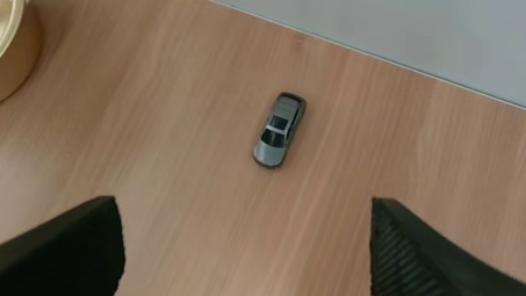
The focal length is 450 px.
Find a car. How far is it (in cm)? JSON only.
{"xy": [287, 112], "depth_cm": 37.6}
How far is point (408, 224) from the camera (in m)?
0.095
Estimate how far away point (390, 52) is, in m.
0.398
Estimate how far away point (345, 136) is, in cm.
38.9
